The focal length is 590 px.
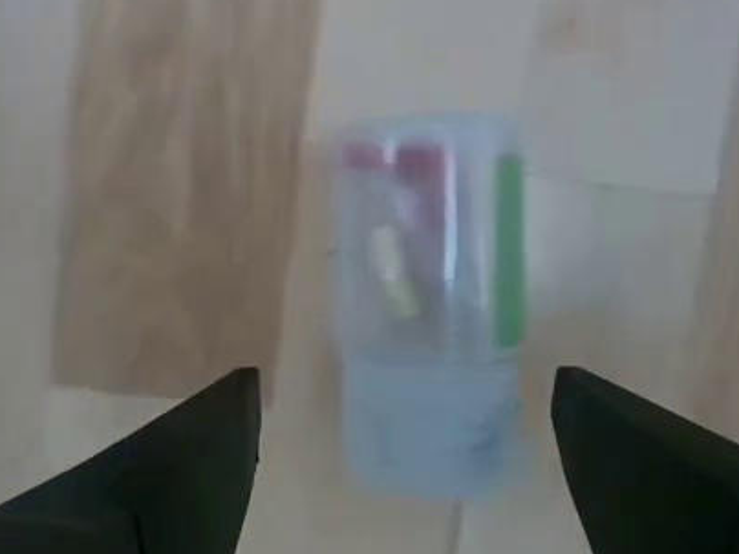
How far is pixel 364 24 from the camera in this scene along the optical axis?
4.43 inches

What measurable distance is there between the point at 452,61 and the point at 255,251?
5.3 centimetres

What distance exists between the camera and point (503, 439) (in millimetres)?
119

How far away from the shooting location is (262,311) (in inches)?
4.55

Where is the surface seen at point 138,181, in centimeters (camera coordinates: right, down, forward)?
(-4.4, -1.8, 11.2)

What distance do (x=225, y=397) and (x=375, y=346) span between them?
0.117 feet

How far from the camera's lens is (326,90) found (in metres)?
0.11

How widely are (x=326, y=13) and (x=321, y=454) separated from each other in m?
0.09

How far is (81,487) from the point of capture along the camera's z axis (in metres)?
0.06

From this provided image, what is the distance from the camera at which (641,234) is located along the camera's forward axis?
120 mm

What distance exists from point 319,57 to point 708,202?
0.08m

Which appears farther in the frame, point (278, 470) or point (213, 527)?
point (278, 470)

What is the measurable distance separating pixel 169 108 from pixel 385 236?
4.8 centimetres

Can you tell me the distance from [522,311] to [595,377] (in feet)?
0.07

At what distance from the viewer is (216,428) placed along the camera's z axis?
80 mm

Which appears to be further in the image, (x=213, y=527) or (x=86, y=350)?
(x=86, y=350)

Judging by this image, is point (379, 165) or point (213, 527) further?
point (379, 165)

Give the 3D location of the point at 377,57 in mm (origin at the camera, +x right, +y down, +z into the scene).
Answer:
(1, -42, 113)

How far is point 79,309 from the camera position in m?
0.11

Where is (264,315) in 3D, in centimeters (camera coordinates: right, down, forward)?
(-2.1, 0.8, 11.6)

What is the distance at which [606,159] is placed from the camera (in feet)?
0.39
